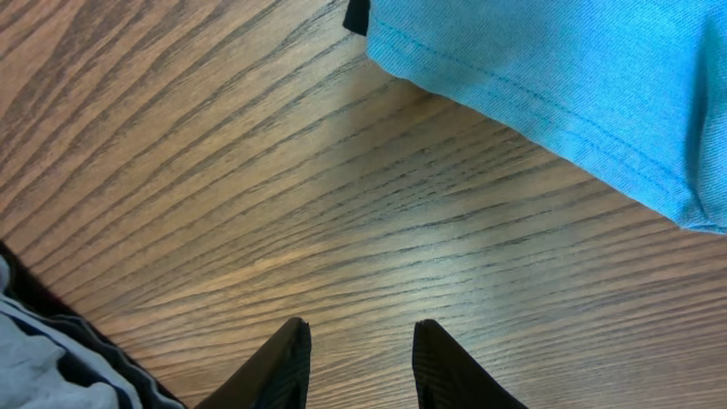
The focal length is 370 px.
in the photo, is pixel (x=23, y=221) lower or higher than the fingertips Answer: higher
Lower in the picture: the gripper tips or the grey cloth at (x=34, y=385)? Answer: the grey cloth at (x=34, y=385)
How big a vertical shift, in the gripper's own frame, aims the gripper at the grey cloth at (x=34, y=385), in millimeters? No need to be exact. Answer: down by 113
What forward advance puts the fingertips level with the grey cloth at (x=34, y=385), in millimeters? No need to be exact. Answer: 76
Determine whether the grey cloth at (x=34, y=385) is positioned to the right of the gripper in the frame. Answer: no
